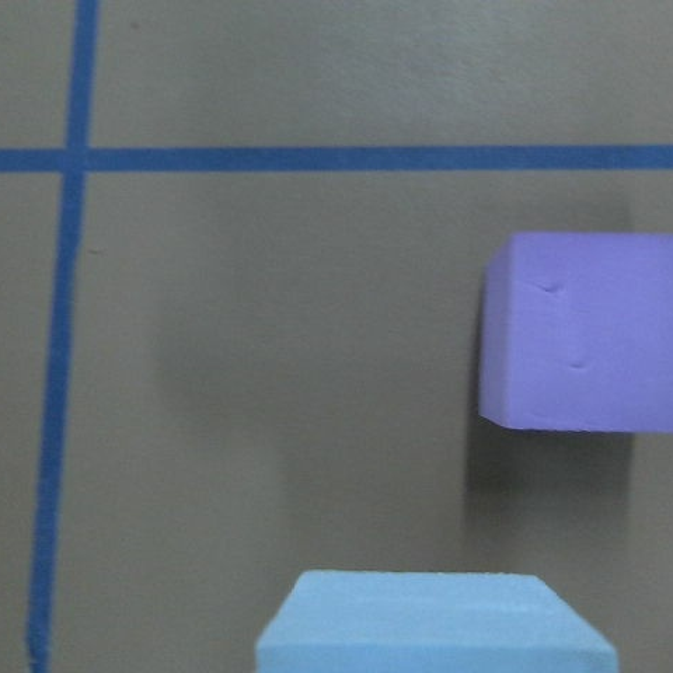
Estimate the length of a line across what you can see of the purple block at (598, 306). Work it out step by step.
Real size ≈ 5.9 cm
Edges: (596, 431), (600, 233)
Size in the image = √((600 − 596)² + (431 − 233)²) = 198 px
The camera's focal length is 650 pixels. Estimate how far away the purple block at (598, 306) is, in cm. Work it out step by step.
Depth = focal length × real size ÷ size in the image = 650 × 5.9 ÷ 198 = 19.4 cm
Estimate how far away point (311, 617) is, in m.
0.12
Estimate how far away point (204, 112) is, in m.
0.26
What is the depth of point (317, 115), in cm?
26.1
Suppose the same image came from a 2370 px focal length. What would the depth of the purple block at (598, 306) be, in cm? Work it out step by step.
Depth = focal length × real size ÷ size in the image = 2370 × 5.9 ÷ 198 = 70.6 cm
